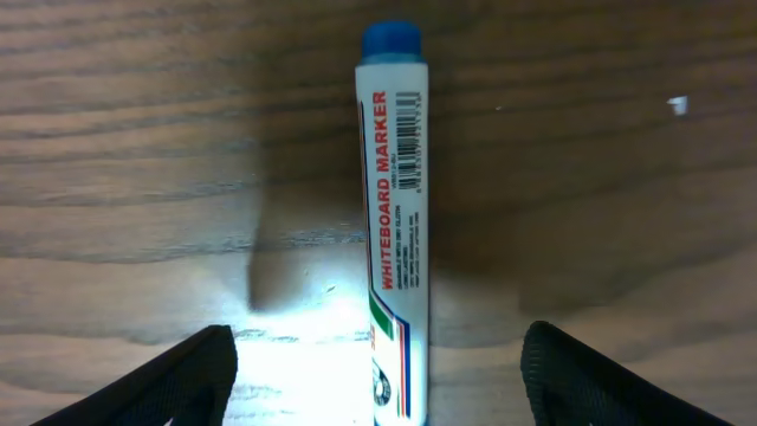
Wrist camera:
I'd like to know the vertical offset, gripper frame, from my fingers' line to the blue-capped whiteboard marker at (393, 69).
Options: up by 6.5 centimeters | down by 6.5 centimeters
up by 6.5 centimeters
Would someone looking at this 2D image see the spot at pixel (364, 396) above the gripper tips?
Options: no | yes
no
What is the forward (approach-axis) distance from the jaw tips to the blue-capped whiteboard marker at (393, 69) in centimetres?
1.2 centimeters
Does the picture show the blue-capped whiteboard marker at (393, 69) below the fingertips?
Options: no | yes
no
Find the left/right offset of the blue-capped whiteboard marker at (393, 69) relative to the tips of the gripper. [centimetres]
Right by 0.4 centimeters
